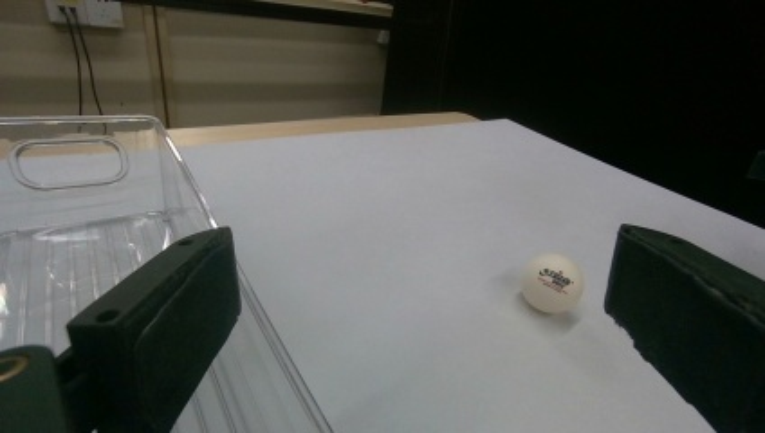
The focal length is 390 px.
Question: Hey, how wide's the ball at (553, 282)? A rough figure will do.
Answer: 4 centimeters

